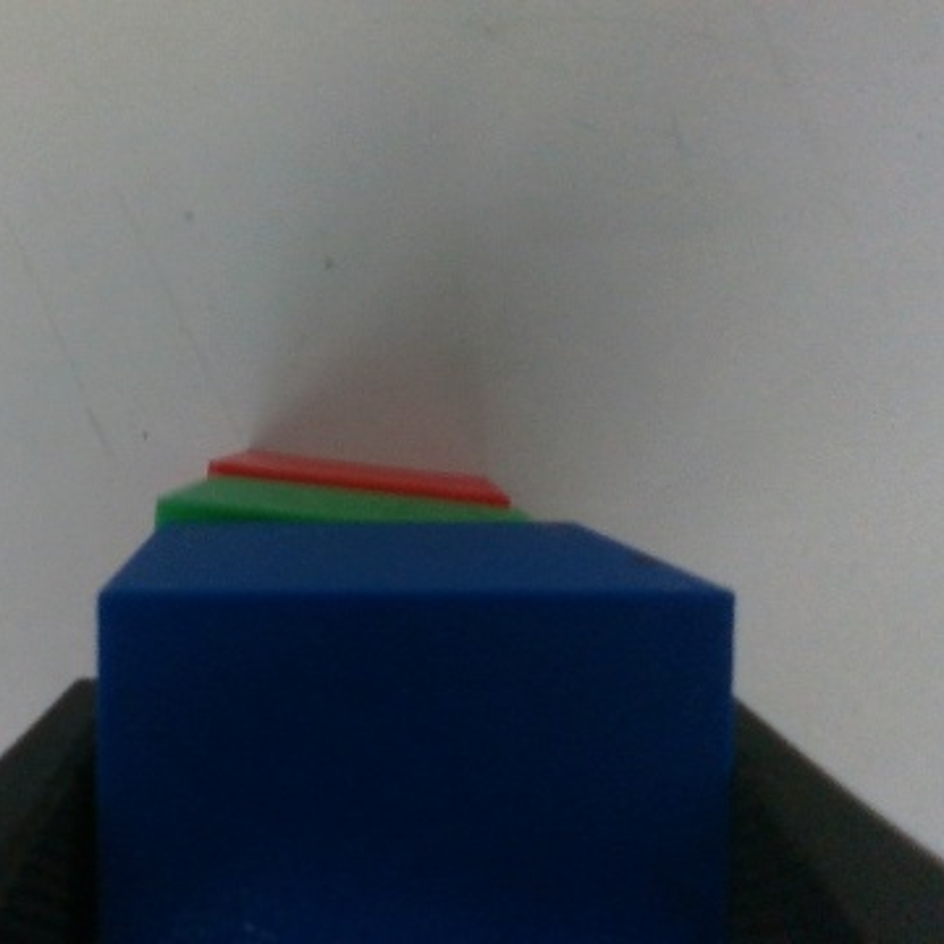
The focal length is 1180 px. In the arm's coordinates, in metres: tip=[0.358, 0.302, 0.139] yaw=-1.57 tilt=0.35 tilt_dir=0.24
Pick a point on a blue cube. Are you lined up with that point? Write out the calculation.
Blue cube: at (415, 735)
Where the gripper would land: (389, 785)
Gap right in the picture ≈ 0.003 m
Gap up in the picture ≈ 0.009 m
Picture right, in the arm's axes = (cos(yaw), sin(yaw)) = (cos(-1.57), sin(-1.57)) = (0.001, -1.000)
Picture up, in the arm's axes = (-sin(yaw), cos(yaw)) = (1.000, 0.001)
Move = gap right × picture right + gap up × picture up = 0.003 × (0.001, -1.000) + 0.009 × (1.000, 0.001) = (0.009, -0.003) m
Goal = tip + move = (0.358, 0.302) + (0.009, -0.003) = (0.367, 0.299) m
Length of the move = √(0.009² + (-0.003)²) = 0.009 m
Lined up (within 0.02 m)? 0.009 < 0.02, so yes
